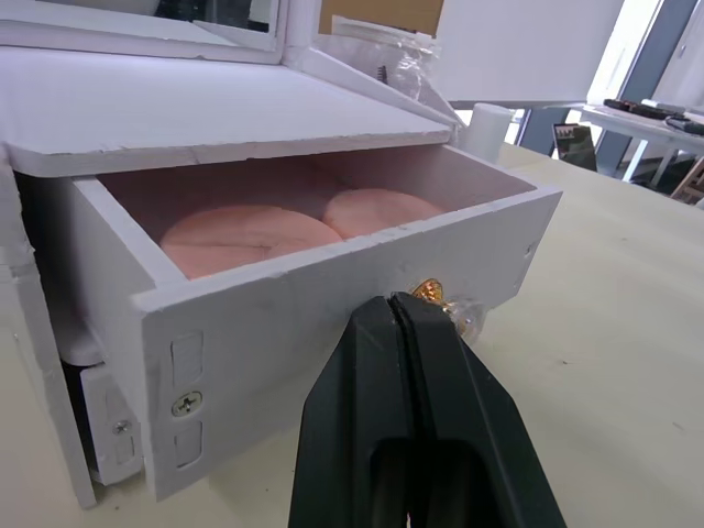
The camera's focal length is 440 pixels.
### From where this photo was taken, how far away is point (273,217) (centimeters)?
13.8cm

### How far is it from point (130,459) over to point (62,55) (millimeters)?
156mm

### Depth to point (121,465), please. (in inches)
5.3in

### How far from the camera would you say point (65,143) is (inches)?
3.8in

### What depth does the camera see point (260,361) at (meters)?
0.086m

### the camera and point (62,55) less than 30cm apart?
Yes

